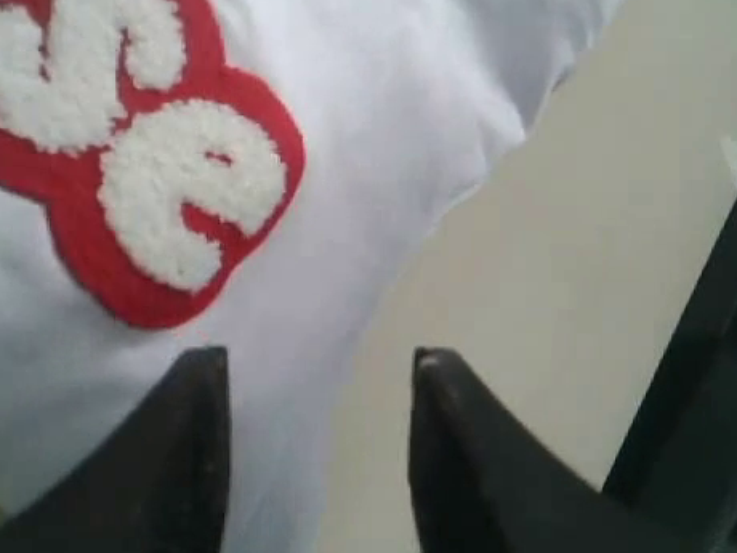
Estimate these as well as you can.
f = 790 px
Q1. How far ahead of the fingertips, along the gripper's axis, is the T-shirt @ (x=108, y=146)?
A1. 5.8 cm

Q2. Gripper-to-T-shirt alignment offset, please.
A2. left: 4.6 cm; up: 2.3 cm

